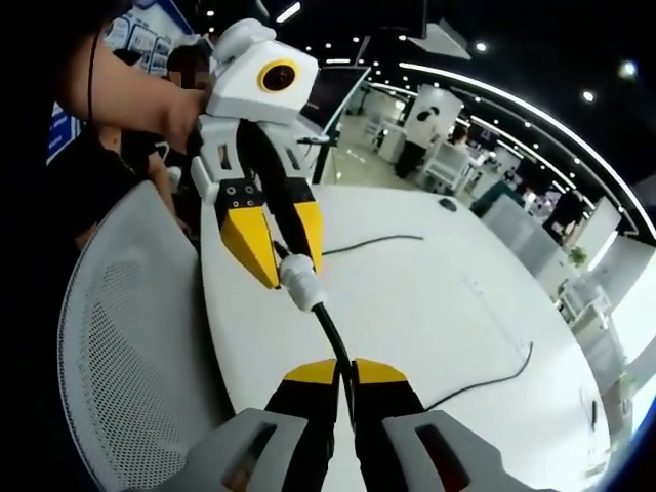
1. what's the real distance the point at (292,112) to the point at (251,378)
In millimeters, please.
About 290mm
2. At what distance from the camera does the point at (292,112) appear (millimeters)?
About 150mm
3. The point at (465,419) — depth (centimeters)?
About 23.1cm
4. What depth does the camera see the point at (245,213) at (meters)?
About 0.118m
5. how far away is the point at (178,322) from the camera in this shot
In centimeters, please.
About 22.3cm
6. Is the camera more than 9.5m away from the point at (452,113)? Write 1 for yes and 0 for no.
0
